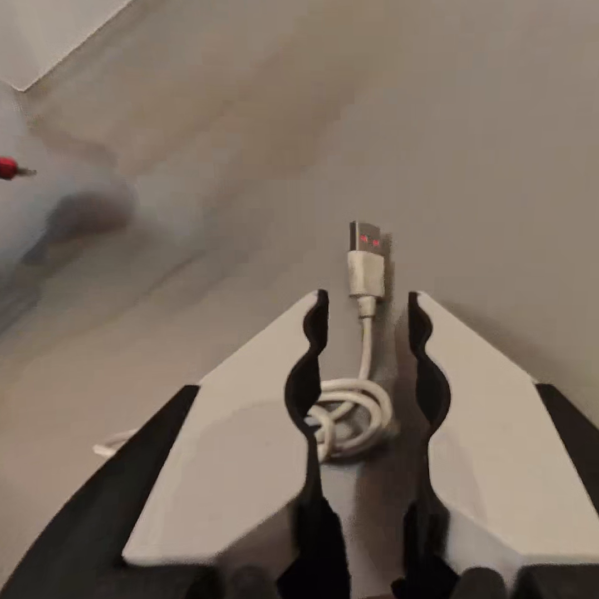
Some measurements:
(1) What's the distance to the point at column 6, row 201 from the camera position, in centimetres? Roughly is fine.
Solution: 29 centimetres
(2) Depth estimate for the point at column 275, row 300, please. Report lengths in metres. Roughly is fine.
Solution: 0.19 metres
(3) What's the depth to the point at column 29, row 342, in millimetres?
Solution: 244 millimetres
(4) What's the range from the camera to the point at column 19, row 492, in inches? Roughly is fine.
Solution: 8 inches
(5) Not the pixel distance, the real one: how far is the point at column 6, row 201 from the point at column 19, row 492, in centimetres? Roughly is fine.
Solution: 16 centimetres
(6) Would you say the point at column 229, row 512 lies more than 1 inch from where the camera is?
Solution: yes
